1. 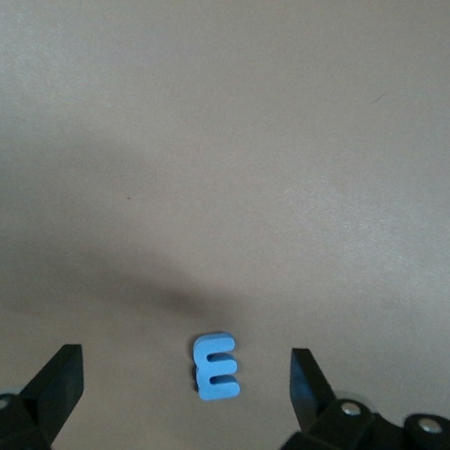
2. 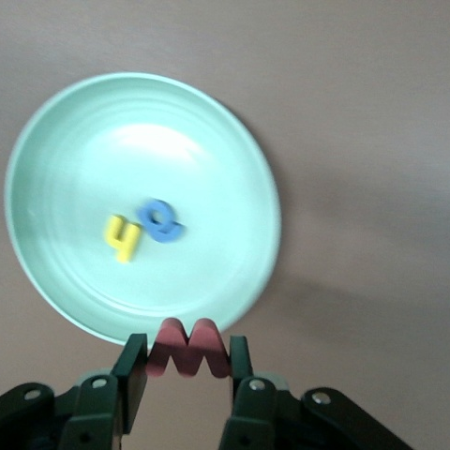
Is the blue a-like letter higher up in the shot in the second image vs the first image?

yes

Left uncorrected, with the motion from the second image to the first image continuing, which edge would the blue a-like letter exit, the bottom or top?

bottom

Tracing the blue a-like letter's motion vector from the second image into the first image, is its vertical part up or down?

down

